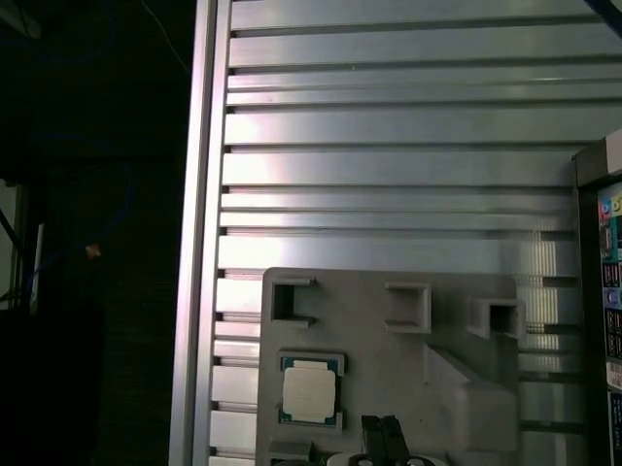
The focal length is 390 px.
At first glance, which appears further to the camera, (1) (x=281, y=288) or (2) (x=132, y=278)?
(2) (x=132, y=278)

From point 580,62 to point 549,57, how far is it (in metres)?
0.026

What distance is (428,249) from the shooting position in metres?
0.336

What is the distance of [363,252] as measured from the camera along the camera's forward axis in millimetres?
342

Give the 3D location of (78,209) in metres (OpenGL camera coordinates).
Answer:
(-0.768, 0.094, -1.253)

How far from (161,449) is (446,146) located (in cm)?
121.7

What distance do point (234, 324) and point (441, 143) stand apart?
0.818ft

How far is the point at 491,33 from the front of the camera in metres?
0.346

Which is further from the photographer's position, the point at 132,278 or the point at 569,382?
the point at 132,278

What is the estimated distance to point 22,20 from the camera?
136.1 cm

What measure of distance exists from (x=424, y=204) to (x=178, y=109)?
115.9 centimetres

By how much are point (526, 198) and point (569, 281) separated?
0.257ft

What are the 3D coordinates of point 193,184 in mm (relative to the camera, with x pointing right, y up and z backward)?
(-113, 51, -367)

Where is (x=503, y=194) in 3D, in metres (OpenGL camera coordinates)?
(0.168, 0.038, -0.335)

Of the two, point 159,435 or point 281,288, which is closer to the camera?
point 281,288

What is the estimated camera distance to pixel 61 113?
1335 mm

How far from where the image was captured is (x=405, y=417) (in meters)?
0.319

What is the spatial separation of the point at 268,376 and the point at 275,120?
0.234 m

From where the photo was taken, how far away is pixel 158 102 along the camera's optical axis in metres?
1.293

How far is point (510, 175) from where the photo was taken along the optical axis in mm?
335

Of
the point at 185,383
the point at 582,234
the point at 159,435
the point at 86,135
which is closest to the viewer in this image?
the point at 582,234

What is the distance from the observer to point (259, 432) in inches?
13.06

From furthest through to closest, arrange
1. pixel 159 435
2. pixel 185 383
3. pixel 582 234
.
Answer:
pixel 159 435, pixel 185 383, pixel 582 234
